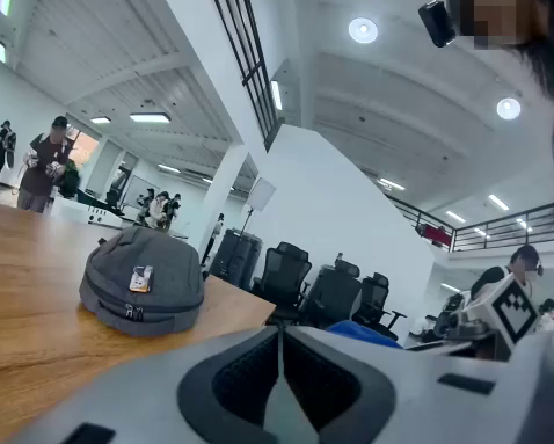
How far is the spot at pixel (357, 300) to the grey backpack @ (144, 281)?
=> About 8.1 ft.
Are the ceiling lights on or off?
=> They are on.
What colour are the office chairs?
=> The office chairs are black.
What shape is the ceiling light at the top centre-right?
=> It is round.
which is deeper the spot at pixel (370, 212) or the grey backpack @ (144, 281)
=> The spot at pixel (370, 212).
